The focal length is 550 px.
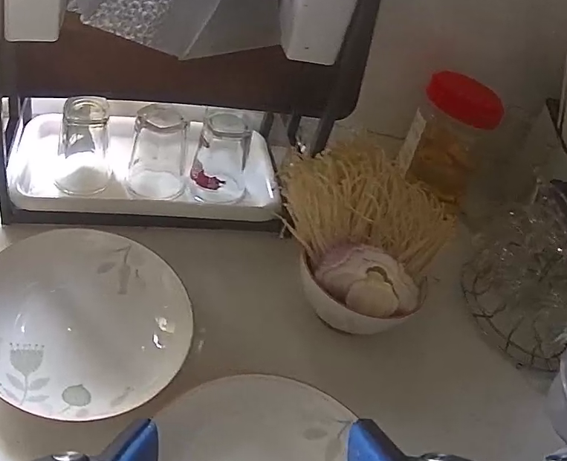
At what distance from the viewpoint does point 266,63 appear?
1.631 feet

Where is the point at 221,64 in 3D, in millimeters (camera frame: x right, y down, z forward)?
(-56, -154, 497)

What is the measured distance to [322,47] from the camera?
1.460 feet

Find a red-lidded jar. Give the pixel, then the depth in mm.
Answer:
(457, 133), 595 mm

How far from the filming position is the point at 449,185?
64.6 centimetres

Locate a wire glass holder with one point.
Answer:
(531,289)

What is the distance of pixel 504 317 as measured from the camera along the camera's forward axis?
541mm

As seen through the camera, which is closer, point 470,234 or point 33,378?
point 33,378

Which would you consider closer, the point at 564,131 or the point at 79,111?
the point at 79,111

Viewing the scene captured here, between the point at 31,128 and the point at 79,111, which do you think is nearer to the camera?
the point at 79,111

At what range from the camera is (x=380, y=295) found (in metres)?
0.437

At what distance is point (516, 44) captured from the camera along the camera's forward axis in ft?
2.020

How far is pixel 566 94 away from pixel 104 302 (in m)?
0.553

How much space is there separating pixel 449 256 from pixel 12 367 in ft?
1.585

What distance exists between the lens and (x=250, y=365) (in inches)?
17.86

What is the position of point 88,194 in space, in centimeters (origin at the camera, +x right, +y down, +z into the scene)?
(-19.0, -3.9, 52.4)

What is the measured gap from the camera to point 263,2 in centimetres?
42.0

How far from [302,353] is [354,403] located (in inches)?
2.49

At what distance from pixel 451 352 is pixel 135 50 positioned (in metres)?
0.415
